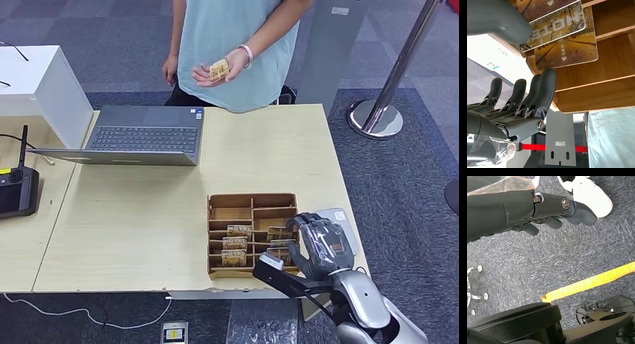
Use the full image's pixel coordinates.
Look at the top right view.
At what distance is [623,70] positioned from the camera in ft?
0.530

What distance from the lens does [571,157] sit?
3.246 ft

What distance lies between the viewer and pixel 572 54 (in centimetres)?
13.7

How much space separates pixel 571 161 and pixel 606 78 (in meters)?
0.955

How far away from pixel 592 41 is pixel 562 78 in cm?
6.3

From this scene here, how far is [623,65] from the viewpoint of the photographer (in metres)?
0.164

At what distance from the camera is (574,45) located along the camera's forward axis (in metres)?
0.136

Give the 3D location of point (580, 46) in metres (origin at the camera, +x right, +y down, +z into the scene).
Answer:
(0.025, -0.032, 0.134)

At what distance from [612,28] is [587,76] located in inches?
2.26

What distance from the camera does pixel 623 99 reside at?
176mm

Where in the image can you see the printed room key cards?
(561, 31)

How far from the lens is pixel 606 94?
18.5 cm

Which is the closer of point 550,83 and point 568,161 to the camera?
point 550,83

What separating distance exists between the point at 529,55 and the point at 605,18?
0.248 ft

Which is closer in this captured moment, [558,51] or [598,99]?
[558,51]

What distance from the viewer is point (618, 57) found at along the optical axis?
0.169 meters

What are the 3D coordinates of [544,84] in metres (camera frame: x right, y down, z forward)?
(-0.007, 0.000, 0.144)

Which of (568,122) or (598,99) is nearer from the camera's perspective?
(598,99)
